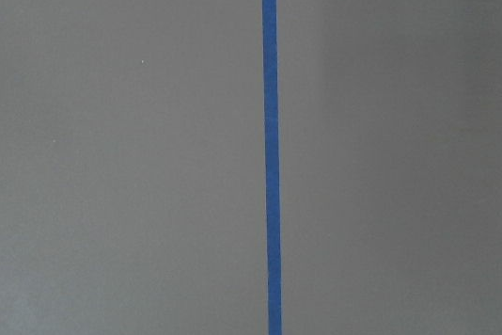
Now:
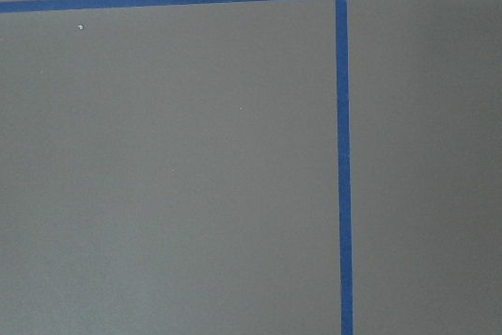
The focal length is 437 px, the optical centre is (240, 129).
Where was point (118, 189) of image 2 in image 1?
out of view
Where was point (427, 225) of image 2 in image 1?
[365, 200]
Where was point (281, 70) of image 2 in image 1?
[194, 13]
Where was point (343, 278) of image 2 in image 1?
[271, 266]
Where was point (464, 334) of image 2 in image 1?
[405, 320]
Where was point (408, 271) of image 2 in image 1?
[344, 254]
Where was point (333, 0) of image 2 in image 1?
out of view
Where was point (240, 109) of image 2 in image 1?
[142, 63]
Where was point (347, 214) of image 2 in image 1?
[275, 190]
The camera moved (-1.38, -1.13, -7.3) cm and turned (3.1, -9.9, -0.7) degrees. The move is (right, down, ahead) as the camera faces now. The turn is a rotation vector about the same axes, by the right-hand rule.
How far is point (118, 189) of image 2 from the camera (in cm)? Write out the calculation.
In image 1: out of view, so can't triangulate
Estimated depth ≈ 38.6 cm
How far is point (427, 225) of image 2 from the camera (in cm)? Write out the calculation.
In image 1: (365, 200)
Lens distortion: small
Corrected for the turn = (365, 200) rotated by (-3.1, 9.9, 0.7) degrees = (453, 232)
Parallax in x = 453 - 427 = 26 px
Pixels from centre = 453 - 240 = 213 px
Depth = (focal length · move right - pixels from centre · move ahead) / parallax = (437 · (-1.38) - 213 · (-7.3)) / 26 = (-603.06 - (-1554.9)) / 26 = 951.84 / 26 = 36.6 cm
